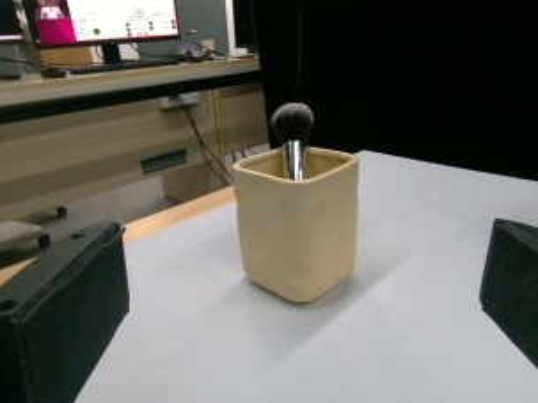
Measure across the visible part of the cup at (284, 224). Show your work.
True size ~ 9.6 cm
Edges: (238, 224), (356, 224)
Size in pixels = 356 - 238 = 118 px
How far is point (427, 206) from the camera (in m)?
0.474
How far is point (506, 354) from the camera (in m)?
0.254
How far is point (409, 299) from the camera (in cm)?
31.4
